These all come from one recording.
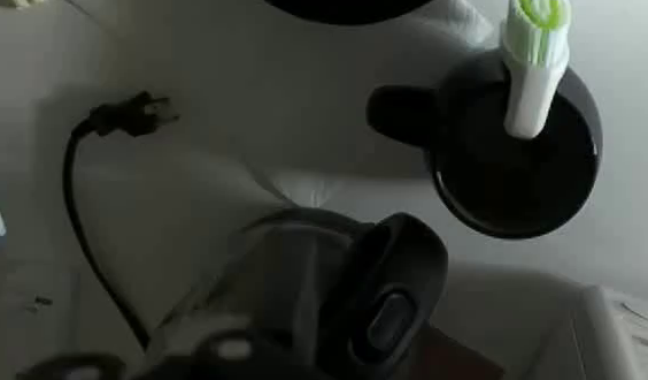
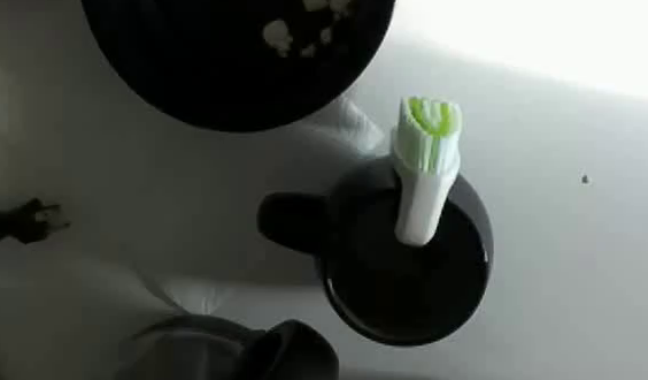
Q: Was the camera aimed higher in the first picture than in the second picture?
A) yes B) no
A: B) no
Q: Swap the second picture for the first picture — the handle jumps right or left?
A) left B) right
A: B) right
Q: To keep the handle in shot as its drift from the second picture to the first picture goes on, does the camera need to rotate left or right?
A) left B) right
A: B) right
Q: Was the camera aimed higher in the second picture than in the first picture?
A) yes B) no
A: A) yes
